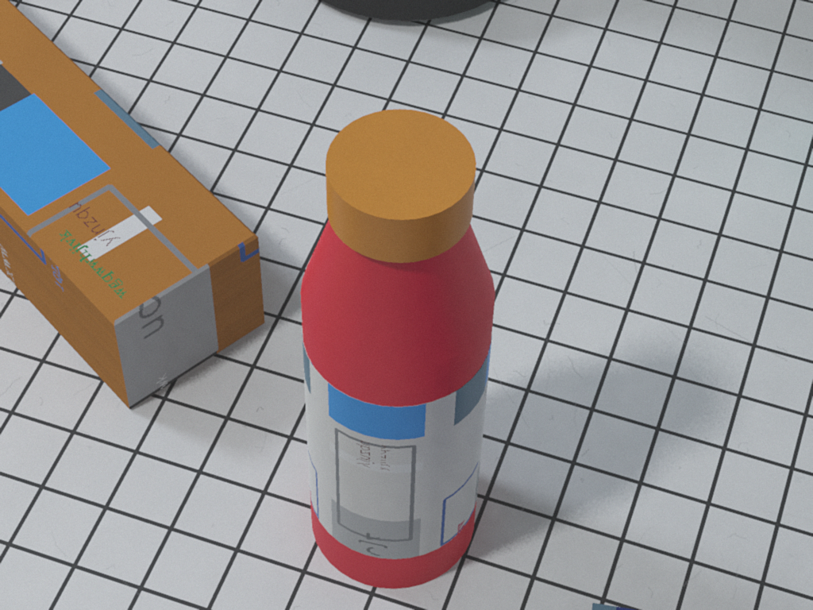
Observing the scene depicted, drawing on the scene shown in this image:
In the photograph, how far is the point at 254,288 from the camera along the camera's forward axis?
1.557 feet

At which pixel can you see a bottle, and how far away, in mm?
(396,351), 363 mm

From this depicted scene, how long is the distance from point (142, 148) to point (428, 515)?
0.137 m

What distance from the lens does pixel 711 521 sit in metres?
0.453

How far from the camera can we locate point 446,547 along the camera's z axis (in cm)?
43.2

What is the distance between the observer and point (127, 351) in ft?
1.483

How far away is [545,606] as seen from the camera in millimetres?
436

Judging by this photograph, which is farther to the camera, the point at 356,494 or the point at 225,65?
the point at 225,65

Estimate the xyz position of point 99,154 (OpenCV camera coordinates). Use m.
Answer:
(-0.084, -0.041, 0.477)

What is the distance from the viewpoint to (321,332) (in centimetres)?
36.9

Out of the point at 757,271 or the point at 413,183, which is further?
the point at 757,271

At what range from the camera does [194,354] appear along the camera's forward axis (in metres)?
0.475

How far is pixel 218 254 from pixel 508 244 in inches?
3.78

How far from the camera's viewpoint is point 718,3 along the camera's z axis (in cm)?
57.6

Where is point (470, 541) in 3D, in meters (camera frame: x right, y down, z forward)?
(0.016, 0.061, 0.448)

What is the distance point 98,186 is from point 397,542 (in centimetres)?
13.0

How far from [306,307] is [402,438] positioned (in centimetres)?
3.7

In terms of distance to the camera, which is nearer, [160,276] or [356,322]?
[356,322]
